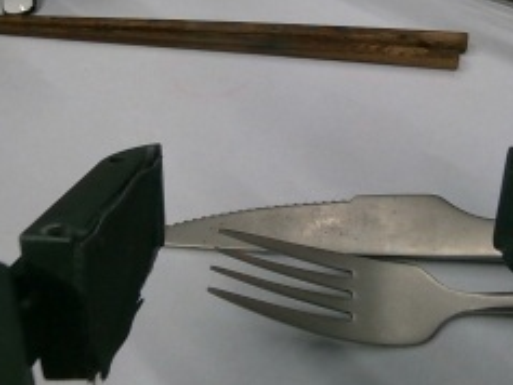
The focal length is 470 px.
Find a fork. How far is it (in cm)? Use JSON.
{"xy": [392, 306], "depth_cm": 12.6}
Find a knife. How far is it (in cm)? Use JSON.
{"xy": [410, 226], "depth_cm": 13.9}
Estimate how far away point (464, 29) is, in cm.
18.7
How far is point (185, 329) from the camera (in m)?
0.130
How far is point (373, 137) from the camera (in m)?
0.161
